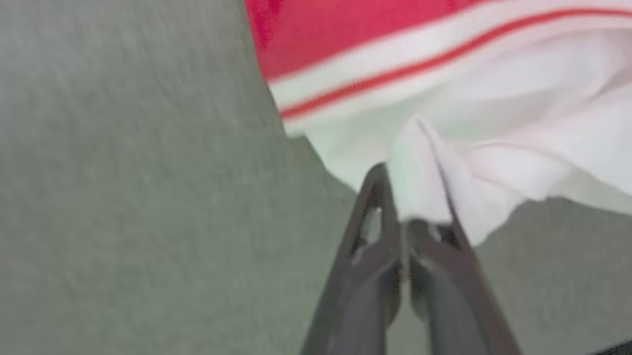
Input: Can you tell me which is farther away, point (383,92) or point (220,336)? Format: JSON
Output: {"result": "point (220,336)"}
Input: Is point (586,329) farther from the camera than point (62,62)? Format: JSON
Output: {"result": true}
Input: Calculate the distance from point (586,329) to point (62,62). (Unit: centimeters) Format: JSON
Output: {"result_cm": 20.6}
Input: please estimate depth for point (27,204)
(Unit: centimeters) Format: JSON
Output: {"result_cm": 16.4}
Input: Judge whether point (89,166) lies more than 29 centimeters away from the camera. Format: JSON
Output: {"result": false}
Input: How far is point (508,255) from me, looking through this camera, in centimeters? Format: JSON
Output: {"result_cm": 17.8}
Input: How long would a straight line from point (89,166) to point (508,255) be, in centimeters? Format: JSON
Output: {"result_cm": 14.3}
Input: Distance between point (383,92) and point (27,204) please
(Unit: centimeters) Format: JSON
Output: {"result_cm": 11.1}
